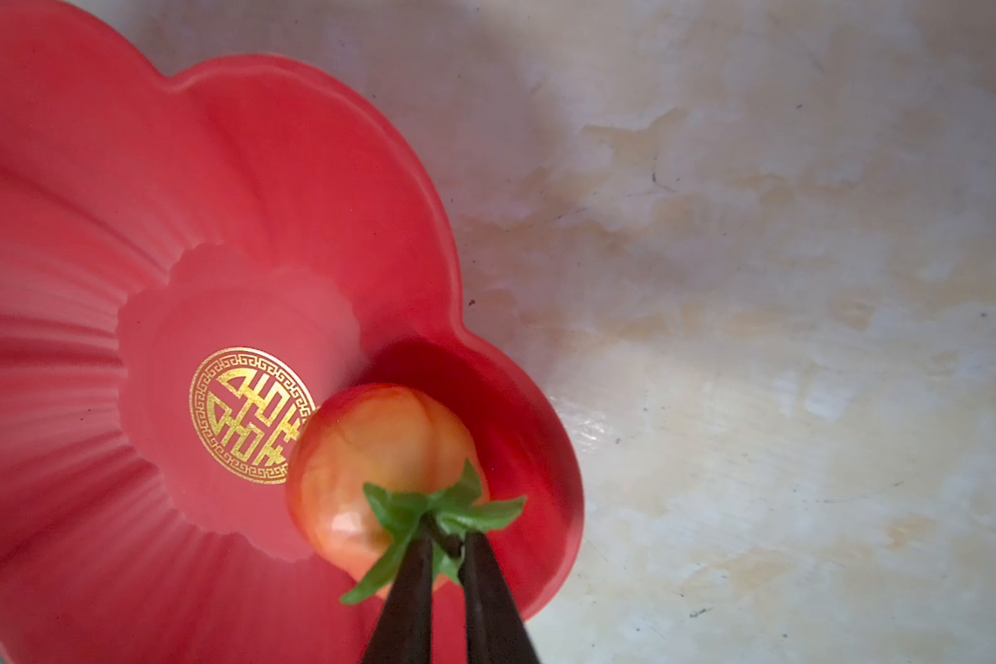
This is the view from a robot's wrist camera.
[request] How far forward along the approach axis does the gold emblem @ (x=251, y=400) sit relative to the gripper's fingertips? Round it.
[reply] The along-axis distance from the fingertips to the gold emblem @ (x=251, y=400) works out to 8 centimeters.
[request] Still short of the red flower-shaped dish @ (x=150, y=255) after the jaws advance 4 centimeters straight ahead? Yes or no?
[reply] Yes
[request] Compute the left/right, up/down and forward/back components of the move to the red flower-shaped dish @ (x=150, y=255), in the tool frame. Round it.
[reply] In gripper coordinates, the offset from the fingertips to the red flower-shaped dish @ (x=150, y=255) is 12 centimeters left, 4 centimeters up and 9 centimeters forward.
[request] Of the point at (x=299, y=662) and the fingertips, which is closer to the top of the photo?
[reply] The fingertips are closer to the top edge than the point at (x=299, y=662).
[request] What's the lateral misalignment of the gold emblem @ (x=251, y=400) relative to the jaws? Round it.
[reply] The left/right gap between the gripper fingers and the gold emblem @ (x=251, y=400) measures 8 centimeters left.
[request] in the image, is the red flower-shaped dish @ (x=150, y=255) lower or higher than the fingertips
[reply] In the image, the red flower-shaped dish @ (x=150, y=255) appears higher than the fingertips.
